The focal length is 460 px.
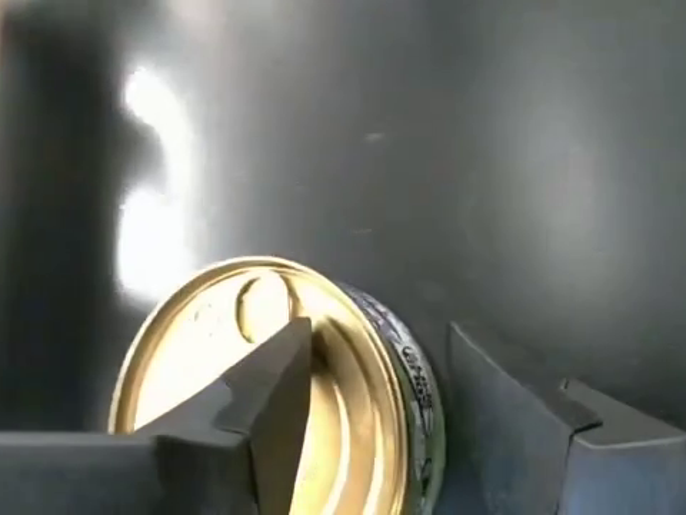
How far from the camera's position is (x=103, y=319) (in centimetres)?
17.9

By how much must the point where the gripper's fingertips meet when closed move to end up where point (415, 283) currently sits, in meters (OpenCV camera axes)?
(0.010, -0.013, 0.018)

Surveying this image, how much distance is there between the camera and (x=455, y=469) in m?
0.11

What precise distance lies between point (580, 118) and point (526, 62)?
0.88 inches

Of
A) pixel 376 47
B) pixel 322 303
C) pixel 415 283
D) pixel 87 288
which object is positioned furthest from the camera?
pixel 87 288

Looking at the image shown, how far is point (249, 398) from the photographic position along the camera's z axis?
0.07 meters

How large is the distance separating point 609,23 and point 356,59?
7.2 cm

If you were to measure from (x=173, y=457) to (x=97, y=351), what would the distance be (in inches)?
6.43

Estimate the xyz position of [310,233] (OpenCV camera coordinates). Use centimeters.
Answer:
(-1.0, -0.7, 14.5)

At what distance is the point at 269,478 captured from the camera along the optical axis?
0.207 ft

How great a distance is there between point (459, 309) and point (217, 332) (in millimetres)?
62

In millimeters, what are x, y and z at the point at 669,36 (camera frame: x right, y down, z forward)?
(79, -53, 111)

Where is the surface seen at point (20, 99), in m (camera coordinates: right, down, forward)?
(-0.167, -0.082, 0.238)

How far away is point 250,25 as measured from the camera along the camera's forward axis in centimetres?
17.5

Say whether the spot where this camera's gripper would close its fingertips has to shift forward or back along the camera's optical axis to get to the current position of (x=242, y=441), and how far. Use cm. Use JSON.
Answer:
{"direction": "back", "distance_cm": 5.5}

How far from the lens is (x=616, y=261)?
0.351 feet

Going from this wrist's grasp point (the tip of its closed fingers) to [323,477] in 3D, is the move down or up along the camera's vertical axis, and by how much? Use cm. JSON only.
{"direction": "down", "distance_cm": 2.6}

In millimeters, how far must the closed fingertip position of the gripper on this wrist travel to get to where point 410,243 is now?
33

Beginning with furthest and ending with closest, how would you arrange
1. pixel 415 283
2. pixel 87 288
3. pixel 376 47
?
1. pixel 87 288
2. pixel 376 47
3. pixel 415 283

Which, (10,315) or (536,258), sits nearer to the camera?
(536,258)

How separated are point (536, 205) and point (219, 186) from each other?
0.11 metres

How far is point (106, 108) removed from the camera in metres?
0.20

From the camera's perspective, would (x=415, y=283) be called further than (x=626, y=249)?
Yes

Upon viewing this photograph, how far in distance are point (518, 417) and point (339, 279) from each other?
0.243 ft

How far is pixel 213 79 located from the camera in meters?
0.18

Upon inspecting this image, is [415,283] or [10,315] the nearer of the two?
[415,283]

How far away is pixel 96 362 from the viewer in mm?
176
